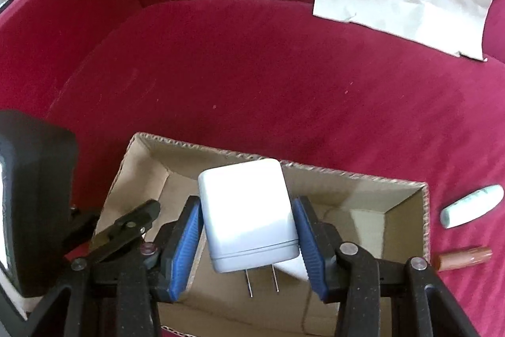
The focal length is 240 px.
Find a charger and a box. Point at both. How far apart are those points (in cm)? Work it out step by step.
Charger: at (248, 213), depth ≈ 10.5 cm
Box: at (422, 213), depth ≈ 11.8 cm
Offset across the image ≈ 10.9 cm
Depth offset = 11.8 − 10.5 = 1.3 cm
Straight-line distance = √(offset across the image² + depth offset²) = √(10.9² + 1.3²) = 11.0 cm
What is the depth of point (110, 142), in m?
0.250
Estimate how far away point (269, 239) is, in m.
0.100
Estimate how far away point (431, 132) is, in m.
0.207
